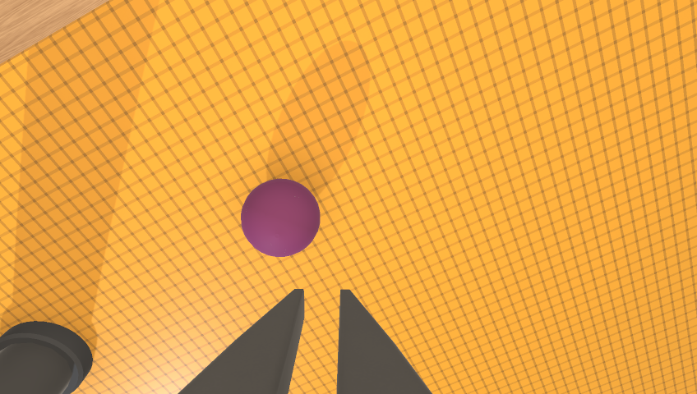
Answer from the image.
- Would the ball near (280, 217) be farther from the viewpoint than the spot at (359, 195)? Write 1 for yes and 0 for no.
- 0
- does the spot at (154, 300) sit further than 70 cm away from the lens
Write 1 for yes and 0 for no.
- 0
